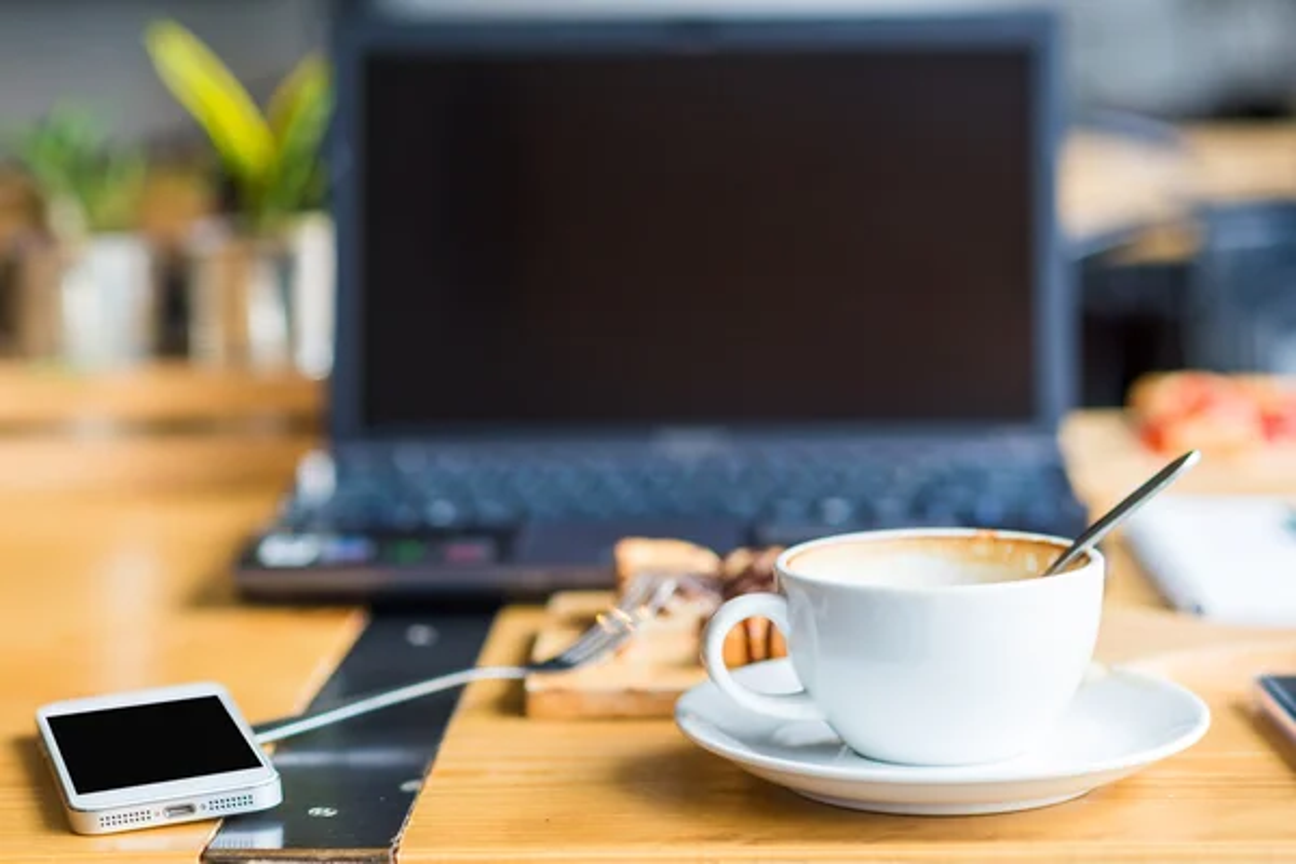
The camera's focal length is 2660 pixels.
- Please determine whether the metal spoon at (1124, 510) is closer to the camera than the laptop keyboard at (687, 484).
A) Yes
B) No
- A
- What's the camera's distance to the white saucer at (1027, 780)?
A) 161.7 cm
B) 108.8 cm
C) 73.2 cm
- C
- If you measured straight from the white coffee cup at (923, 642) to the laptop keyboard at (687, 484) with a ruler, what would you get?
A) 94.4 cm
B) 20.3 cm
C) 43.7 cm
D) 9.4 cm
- C
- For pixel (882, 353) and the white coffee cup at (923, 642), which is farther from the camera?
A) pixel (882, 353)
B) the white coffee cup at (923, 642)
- A
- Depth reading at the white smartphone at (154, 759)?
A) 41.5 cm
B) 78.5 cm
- B
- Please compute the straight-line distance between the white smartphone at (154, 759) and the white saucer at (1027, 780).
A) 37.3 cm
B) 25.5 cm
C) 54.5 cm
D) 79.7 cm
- B
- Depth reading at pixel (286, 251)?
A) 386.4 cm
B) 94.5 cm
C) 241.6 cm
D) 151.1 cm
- D
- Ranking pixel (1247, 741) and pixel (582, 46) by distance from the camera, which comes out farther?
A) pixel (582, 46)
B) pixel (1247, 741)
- A
